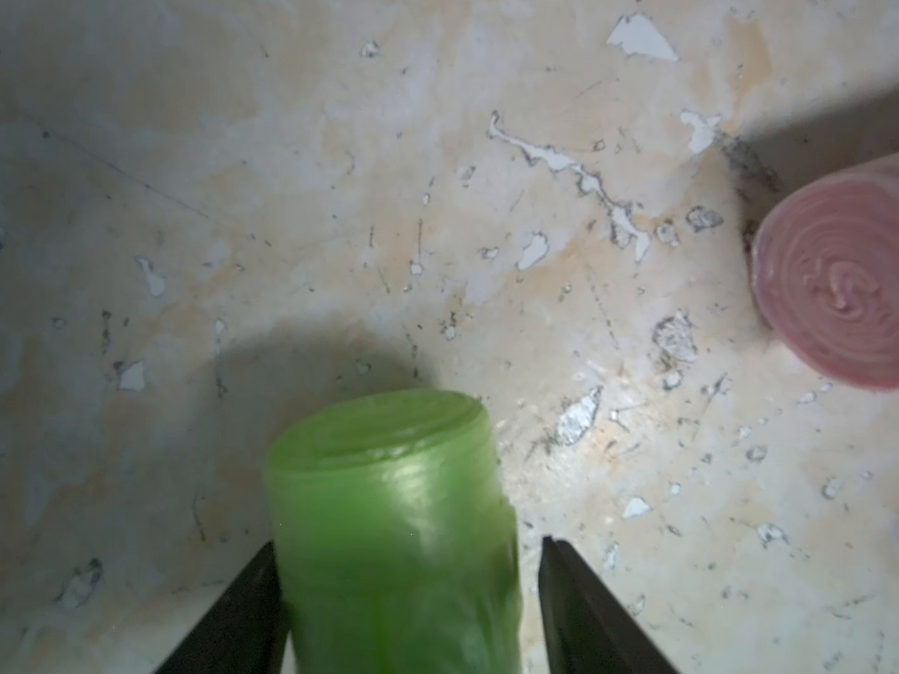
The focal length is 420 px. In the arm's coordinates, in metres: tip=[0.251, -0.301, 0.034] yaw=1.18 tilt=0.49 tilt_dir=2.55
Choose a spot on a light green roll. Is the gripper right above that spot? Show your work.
Light green roll: pixel (398, 532)
Going straight down, the gripper lands at: (425, 562)
Offset right in the image: about -0.006 m
Offset up in the image: about 0.017 m
Image right, in the arm's axes = (cos(yaw), sin(yaw)) = (cos(1.18), sin(1.18)) = (0.381, 0.925)
Image up, in the arm's axes = (-sin(yaw), cos(yaw)) = (-0.925, 0.381)
Move = offset right * image right + offset up * image up = -0.006 * (0.381, 0.925) + 0.017 * (-0.925, 0.381) = (-0.018, 0.001) m
New position = tip + move = (0.251, -0.301) + (-0.018, 0.001) = (0.233, -0.300) m
Distance to move = sqrt((-0.018)^2 + 0.001^2) = 0.018 m
Lined up (within 0.02 m)? 0.018 < 0.02, so yes
